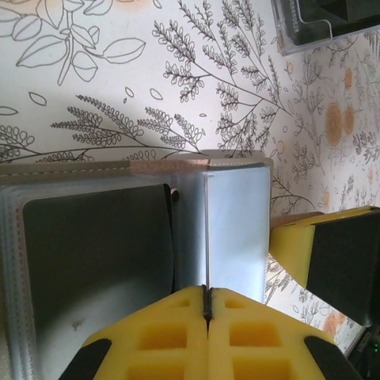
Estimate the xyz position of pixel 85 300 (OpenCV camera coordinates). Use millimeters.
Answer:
(-33, 35, 99)

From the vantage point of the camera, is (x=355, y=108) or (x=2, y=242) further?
(x=355, y=108)

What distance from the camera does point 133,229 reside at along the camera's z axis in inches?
4.34

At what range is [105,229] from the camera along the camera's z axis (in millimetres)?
102

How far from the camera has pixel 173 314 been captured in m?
0.07

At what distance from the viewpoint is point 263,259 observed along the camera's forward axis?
0.586 ft

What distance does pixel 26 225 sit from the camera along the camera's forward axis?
3.40 inches

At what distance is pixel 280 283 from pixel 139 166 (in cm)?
15.4

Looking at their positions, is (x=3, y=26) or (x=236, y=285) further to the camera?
(x=236, y=285)

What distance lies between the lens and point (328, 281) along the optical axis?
159 millimetres

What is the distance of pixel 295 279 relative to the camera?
0.557ft

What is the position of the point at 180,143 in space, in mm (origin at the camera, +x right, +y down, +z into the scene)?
(-4, -22, 142)

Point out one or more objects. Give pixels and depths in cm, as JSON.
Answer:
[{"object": "card", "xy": [99, 269], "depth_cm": 10.2}]

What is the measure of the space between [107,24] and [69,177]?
0.06m

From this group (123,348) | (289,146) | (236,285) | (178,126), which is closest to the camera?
(123,348)

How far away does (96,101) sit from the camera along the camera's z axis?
0.11m

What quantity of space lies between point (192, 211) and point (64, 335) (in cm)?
6.6

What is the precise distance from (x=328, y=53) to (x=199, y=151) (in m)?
0.18
